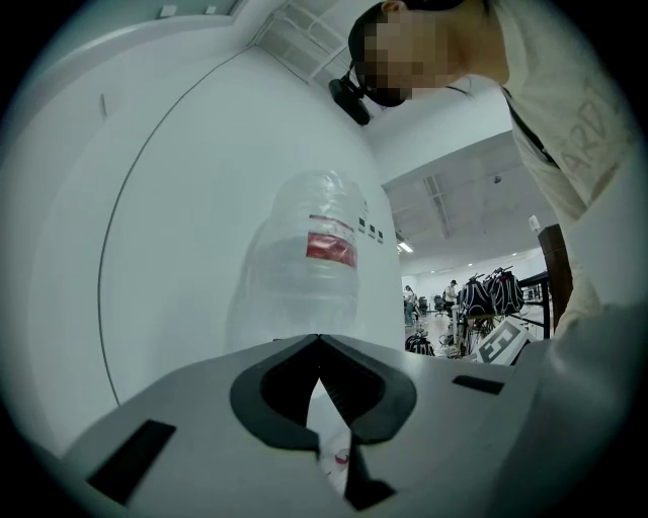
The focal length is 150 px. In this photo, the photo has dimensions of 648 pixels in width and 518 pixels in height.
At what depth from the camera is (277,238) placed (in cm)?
33.9

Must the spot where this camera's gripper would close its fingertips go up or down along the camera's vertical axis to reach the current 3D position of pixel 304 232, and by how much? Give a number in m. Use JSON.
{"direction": "up", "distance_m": 0.111}

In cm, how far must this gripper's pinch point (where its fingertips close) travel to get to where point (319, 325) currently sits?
21.6

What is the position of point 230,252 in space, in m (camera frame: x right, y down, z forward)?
(-0.257, -0.020, 0.386)

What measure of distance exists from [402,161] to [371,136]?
0.906 meters

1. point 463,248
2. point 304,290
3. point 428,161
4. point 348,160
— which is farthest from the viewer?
point 463,248

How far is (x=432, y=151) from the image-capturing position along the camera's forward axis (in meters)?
1.190

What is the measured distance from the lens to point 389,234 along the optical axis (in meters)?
1.255

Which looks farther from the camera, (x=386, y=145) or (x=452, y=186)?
(x=452, y=186)

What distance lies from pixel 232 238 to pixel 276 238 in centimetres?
16.3

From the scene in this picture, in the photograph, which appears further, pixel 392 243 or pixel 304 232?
pixel 392 243

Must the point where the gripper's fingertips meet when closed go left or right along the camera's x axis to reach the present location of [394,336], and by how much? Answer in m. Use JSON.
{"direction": "right", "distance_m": 0.537}

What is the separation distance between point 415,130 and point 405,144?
25.1cm

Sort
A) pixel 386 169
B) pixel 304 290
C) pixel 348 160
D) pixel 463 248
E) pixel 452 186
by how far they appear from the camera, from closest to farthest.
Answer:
pixel 304 290, pixel 348 160, pixel 386 169, pixel 452 186, pixel 463 248

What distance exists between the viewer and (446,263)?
475.1cm

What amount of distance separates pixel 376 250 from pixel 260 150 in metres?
0.875

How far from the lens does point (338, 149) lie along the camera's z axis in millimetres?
925

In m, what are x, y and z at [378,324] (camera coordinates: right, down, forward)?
(0.344, 0.406, 0.881)

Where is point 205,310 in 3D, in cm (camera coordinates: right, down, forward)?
(-29.4, 12.7, 31.6)

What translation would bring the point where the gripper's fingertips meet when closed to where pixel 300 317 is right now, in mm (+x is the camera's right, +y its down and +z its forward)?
(-55, 67, 194)

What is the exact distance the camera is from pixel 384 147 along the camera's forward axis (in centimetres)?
169.3

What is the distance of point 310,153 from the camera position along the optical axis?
701mm

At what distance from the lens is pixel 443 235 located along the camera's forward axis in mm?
4564

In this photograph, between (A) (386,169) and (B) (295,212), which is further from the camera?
(A) (386,169)

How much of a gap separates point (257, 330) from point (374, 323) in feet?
2.381

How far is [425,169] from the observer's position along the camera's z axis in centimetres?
129.2

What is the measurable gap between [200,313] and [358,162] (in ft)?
4.522
